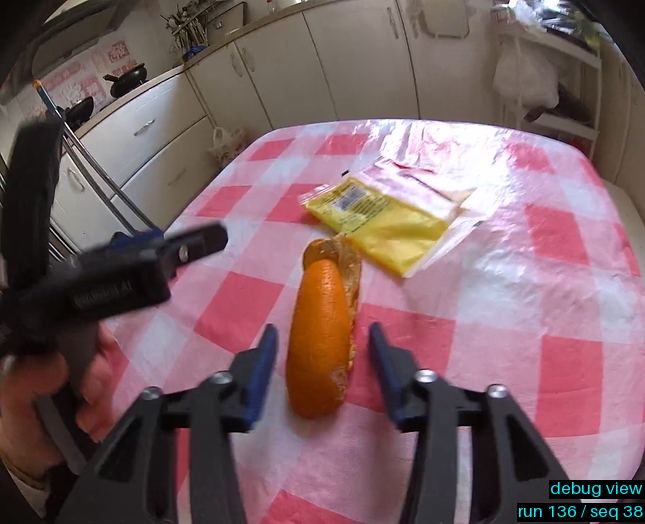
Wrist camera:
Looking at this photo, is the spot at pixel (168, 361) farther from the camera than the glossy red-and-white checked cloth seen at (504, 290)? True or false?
True

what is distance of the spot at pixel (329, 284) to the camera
~123 millimetres

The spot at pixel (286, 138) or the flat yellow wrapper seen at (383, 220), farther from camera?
The spot at pixel (286, 138)

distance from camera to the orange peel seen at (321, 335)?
~107 millimetres

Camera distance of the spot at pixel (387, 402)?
~77 millimetres

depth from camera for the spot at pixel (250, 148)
~350 millimetres

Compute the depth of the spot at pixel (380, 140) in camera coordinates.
~251 millimetres

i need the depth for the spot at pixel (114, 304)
~66 millimetres

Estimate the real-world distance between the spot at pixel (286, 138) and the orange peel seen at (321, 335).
~319 millimetres

